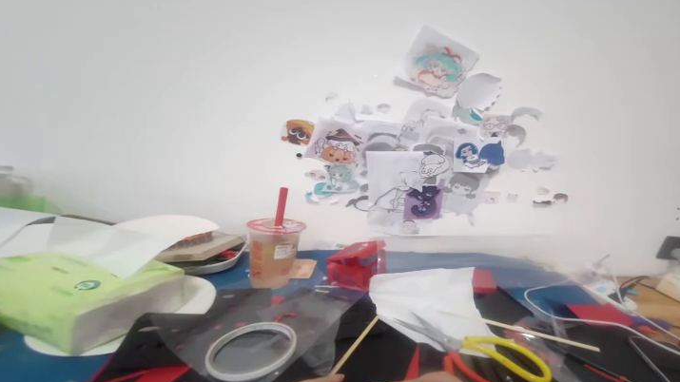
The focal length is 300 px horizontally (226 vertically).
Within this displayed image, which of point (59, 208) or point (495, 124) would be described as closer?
point (495, 124)

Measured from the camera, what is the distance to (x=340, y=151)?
64.1cm

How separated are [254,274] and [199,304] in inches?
3.29

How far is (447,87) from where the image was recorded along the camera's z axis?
1.871 ft

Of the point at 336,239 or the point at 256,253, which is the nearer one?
the point at 256,253

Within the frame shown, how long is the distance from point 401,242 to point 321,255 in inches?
7.49

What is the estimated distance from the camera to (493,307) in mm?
423

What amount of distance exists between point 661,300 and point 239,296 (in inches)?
37.26

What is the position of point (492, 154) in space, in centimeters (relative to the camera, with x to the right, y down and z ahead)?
(32.2, -10.3, 59.2)

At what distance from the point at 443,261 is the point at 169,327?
2.409 ft

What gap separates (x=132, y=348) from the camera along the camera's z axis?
37.8 cm

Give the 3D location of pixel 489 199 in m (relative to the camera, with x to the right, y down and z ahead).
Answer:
(0.344, 0.025, 0.644)

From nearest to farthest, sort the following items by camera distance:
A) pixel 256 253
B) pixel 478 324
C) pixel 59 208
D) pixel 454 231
pixel 478 324, pixel 256 253, pixel 454 231, pixel 59 208

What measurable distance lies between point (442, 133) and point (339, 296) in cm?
45.0

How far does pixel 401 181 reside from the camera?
636 millimetres

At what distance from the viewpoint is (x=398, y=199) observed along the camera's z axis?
0.65m

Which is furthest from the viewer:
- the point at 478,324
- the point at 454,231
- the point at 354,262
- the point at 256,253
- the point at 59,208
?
the point at 59,208

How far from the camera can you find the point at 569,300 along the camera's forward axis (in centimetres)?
47.8

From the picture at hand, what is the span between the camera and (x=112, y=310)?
1.292 feet

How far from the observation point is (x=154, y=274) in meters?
0.43

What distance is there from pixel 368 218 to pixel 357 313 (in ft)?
0.93

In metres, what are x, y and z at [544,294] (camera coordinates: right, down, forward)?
(0.382, 0.260, 0.496)

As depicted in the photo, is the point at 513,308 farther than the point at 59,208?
No
